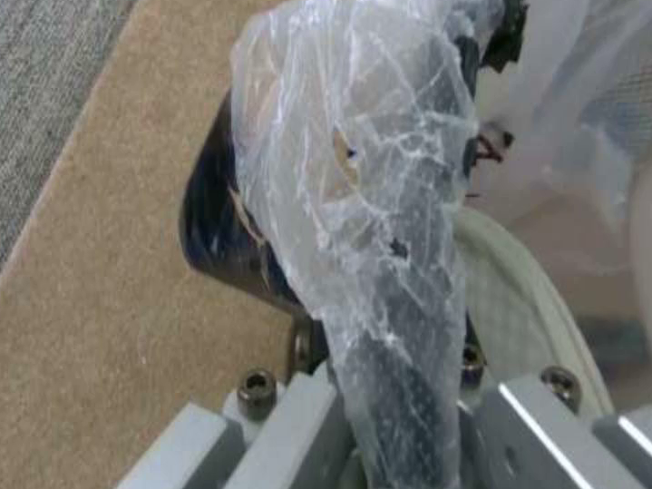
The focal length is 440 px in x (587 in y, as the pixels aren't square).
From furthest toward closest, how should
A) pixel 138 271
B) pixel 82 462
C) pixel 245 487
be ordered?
pixel 138 271 → pixel 82 462 → pixel 245 487

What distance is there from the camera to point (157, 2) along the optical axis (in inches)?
21.60

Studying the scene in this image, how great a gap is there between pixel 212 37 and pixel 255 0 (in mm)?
74

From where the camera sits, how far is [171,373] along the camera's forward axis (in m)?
0.42

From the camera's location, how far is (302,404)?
89 millimetres

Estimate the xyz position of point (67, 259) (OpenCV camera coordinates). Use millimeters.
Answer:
(-249, 11, 432)

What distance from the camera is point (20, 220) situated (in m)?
0.44

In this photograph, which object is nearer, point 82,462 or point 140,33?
point 82,462

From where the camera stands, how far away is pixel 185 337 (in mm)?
433

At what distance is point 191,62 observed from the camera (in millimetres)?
532

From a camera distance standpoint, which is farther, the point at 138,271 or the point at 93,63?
the point at 93,63

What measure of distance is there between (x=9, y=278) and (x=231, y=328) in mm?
207

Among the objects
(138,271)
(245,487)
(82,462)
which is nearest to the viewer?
(245,487)

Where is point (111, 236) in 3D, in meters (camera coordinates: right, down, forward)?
(-0.213, -0.006, 0.449)

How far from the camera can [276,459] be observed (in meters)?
0.08

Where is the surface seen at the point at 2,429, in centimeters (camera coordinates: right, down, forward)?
(-27.4, 11.8, 37.7)

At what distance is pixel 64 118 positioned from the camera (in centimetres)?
48.2

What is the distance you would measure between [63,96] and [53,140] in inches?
1.66

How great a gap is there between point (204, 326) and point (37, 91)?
26.9cm

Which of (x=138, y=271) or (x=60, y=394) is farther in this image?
(x=138, y=271)

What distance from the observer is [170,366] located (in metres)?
0.42

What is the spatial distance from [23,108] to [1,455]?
0.875ft

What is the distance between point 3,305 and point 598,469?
0.48 metres
